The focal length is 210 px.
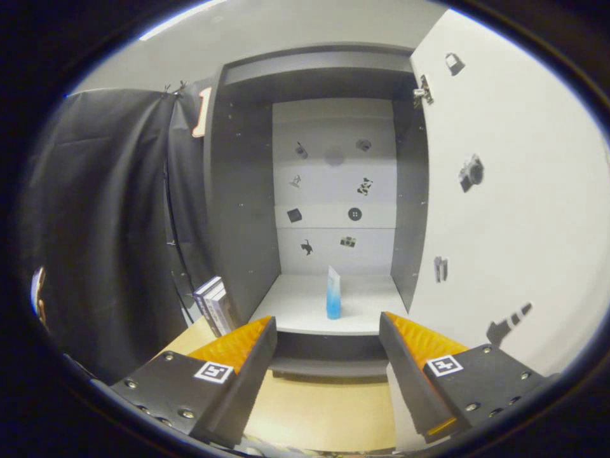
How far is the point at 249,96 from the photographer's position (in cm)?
38.7

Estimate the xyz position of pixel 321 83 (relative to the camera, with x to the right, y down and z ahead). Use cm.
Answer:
(2.4, -38.0, 35.9)

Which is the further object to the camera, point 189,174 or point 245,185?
point 189,174

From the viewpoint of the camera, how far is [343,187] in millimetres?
570

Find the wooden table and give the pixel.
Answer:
(322, 410)

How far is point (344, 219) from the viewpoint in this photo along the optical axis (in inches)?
23.05

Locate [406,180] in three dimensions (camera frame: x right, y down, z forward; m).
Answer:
(0.226, -0.127, 0.417)

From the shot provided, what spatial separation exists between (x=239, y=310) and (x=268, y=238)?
0.807ft

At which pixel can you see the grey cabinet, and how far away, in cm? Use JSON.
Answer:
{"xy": [243, 210], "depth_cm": 41.8}

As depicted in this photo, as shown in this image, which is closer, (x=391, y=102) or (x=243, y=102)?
(x=243, y=102)

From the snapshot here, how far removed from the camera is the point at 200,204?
684 millimetres

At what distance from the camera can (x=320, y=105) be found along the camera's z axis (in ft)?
1.72

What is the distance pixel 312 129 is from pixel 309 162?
11.9 centimetres

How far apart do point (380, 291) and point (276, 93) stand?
650mm

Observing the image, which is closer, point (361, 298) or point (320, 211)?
point (361, 298)

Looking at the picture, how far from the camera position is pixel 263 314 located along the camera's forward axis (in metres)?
0.41

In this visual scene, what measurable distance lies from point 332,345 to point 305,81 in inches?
29.80

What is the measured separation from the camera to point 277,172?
0.59 meters

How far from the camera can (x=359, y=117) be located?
51.3 centimetres
